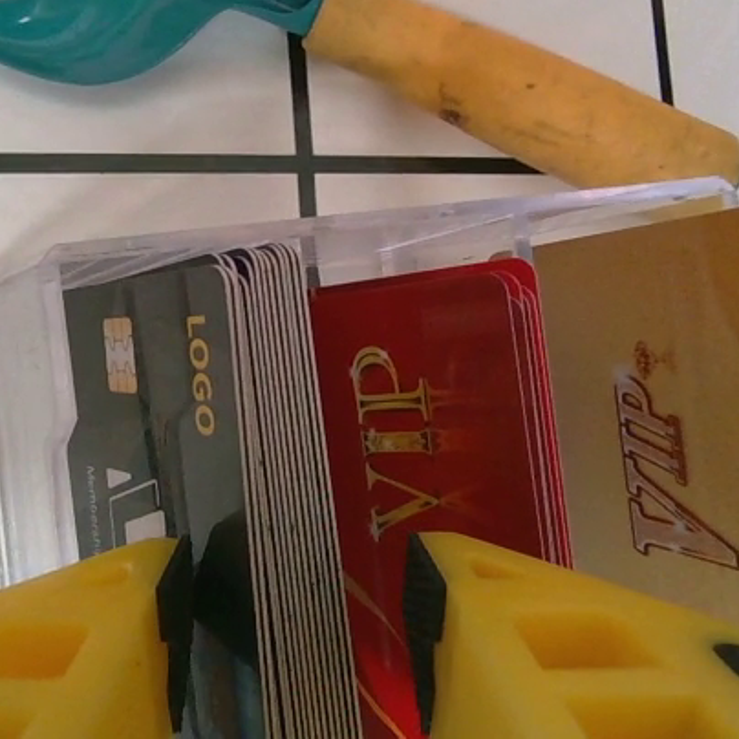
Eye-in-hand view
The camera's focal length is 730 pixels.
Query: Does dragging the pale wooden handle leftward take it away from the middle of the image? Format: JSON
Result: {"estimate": "no"}
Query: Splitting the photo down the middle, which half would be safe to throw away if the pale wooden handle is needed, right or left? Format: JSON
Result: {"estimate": "left"}
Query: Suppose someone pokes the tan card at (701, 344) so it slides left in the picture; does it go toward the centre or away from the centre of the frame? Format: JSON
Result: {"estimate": "toward the centre"}
